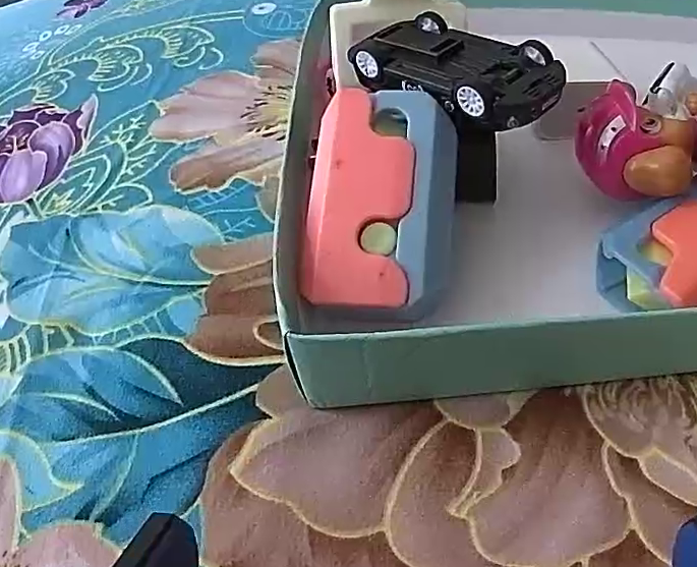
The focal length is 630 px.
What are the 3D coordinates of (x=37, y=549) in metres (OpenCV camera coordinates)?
(-0.086, 0.068, 0.142)

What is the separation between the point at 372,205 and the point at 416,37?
0.066 m

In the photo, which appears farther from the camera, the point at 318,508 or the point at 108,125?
the point at 108,125

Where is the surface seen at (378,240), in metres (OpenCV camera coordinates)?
(0.008, -0.012, 0.174)

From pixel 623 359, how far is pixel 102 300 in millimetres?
165

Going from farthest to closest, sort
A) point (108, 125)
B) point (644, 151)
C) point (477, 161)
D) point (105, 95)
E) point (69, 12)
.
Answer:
point (69, 12) → point (105, 95) → point (108, 125) → point (477, 161) → point (644, 151)

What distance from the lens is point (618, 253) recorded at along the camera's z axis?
16.8cm

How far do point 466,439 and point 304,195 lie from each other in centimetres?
9.7

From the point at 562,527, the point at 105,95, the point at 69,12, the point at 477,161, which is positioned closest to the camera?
the point at 562,527

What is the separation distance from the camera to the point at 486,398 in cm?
16.4

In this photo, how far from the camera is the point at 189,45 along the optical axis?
1.118 ft

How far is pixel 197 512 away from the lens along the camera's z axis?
0.147 m

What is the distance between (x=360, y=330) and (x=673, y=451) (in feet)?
0.309

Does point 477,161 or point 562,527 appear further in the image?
point 477,161

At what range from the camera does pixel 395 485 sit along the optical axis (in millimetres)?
148

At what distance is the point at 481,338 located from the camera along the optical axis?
146 mm

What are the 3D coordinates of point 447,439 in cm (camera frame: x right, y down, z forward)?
(2.5, 4.0, 15.6)

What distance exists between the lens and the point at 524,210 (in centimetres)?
21.3

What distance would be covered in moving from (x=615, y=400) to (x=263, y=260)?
12.1 cm

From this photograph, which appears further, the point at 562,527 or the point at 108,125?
the point at 108,125

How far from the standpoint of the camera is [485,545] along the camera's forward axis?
134 mm

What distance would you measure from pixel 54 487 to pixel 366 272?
10.7cm

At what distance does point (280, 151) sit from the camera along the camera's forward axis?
10.07 inches
